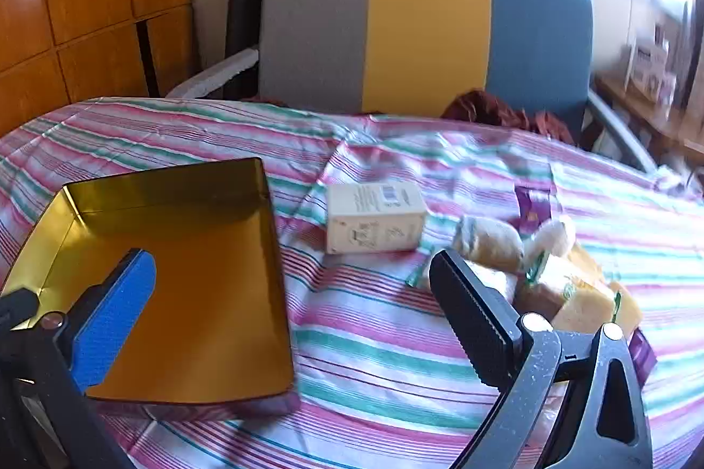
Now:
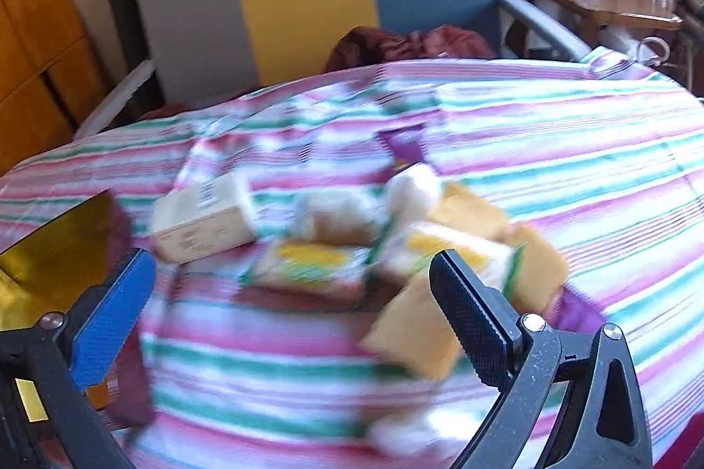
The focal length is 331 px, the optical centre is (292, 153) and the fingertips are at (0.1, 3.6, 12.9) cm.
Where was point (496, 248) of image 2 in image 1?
[610, 292]
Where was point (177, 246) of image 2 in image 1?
[348, 235]
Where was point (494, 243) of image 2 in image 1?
[608, 289]
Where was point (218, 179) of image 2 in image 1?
[388, 184]
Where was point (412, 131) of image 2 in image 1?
[539, 192]
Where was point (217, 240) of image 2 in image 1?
[384, 239]
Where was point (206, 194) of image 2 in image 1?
[388, 194]
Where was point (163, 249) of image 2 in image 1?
[331, 234]
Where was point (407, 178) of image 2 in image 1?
[558, 223]
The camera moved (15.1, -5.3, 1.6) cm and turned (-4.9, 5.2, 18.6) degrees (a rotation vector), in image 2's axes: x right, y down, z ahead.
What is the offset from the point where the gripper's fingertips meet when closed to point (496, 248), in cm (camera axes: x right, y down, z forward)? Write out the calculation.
Same point in image 1: (610, 292)
Lens distortion: noticeable, but triangulation still works here
Without the rotation = (610, 292) rotated by (4.9, -5.2, -18.6) degrees = (572, 158)
Parallax in y = 158 - 248 = -90 px
Pixels from centre = 158 - 153 = 5 px
Depth = (focal length * move down - pixels from centre * move ahead) / parallax = (331 * (-5.3) - 5 * 1.6) / (-90) = (-1754.3 - 8) / (-90) = -1762.3 / (-90) = 19.6 cm
Right of the camera ~ 14.6 cm
Down from the camera ~ 6.7 cm
From the fingertips = (right, down, depth) - fingertips = (14.6, 6.7, 19.6) - (0.1, 3.6, 12.9) = (14.5, 3.1, 6.7) cm
If I closed now, would that point be between the fingertips? no
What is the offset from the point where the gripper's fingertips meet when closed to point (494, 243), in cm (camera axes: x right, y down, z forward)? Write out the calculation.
Same point in image 1: (608, 289)
Lens distortion: noticeable, but triangulation still works here
Without the rotation = (608, 289) rotated by (4.9, -5.2, -18.6) degrees = (570, 156)
Parallax in y = 156 - 243 = -87 px
Pixels from centre = 156 - 153 = 3 px
Depth = (focal length * move down - pixels from centre * move ahead) / parallax = (331 * (-5.3) - 3 * 1.6) / (-87) = (-1754.3 - 4.8) / (-87) = -1759.1 / (-87) = 20.2 cm
Right of the camera ~ 14.8 cm
Down from the camera ~ 6.5 cm
From the fingertips = (right, down, depth) - fingertips = (14.8, 6.5, 20.2) - (0.1, 3.6, 12.9) = (14.7, 2.9, 7.3) cm
If I closed now, would that point be between the fingertips? no
